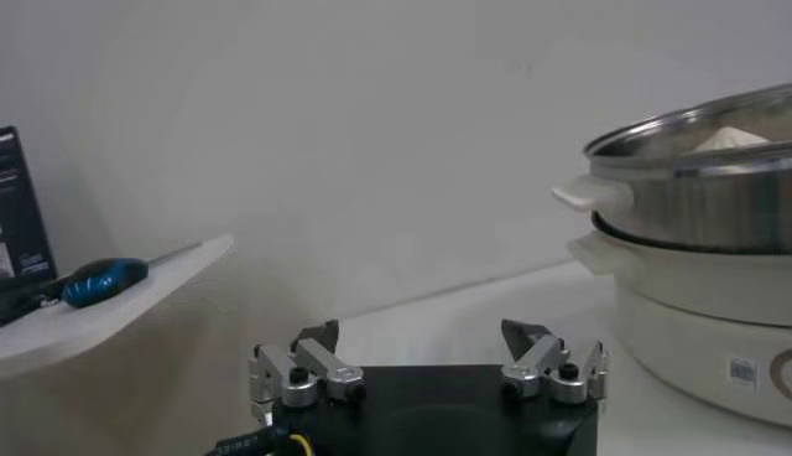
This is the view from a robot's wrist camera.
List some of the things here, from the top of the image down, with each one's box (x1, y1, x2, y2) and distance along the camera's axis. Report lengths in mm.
metal steamer pot: [553, 84, 792, 254]; 305 mm
white electric cooker: [568, 232, 792, 426]; 298 mm
blue screwdriver: [57, 243, 200, 309]; 415 mm

